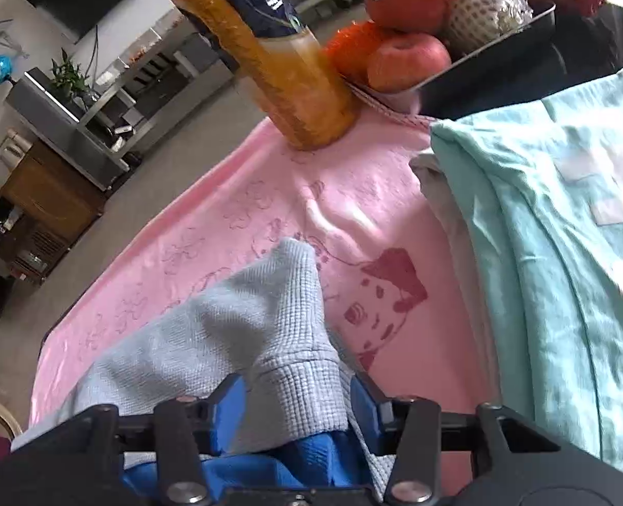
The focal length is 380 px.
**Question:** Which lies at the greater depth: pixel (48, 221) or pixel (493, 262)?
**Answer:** pixel (48, 221)

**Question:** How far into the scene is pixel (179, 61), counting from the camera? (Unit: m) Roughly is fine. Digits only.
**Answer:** 1.8

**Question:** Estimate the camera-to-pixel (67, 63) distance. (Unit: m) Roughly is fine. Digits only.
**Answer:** 1.7

